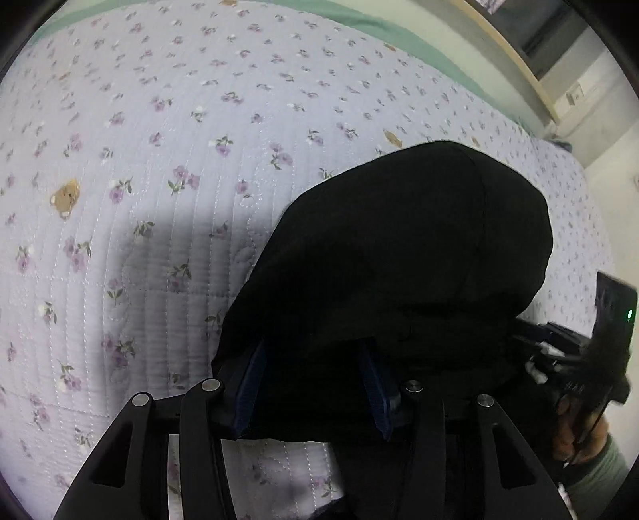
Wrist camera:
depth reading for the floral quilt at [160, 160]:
9.8 cm
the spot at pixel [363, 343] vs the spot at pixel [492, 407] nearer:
The spot at pixel [492, 407]
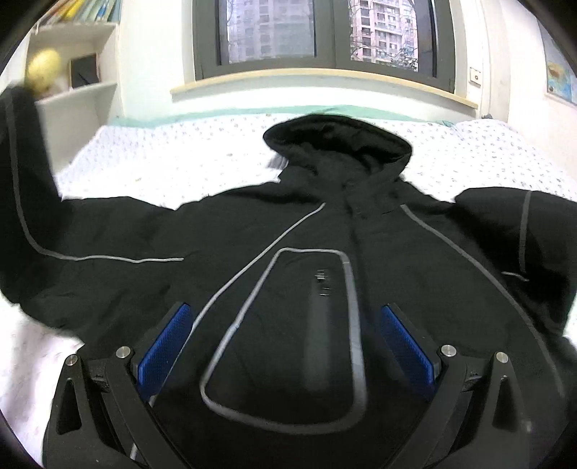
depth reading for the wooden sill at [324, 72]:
61.5 cm
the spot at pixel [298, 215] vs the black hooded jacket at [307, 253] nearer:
The black hooded jacket at [307, 253]
